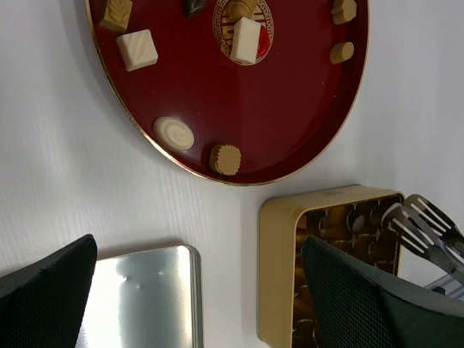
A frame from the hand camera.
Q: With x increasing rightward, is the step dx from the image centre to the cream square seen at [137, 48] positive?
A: no
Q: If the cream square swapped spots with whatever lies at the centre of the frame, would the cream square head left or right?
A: right
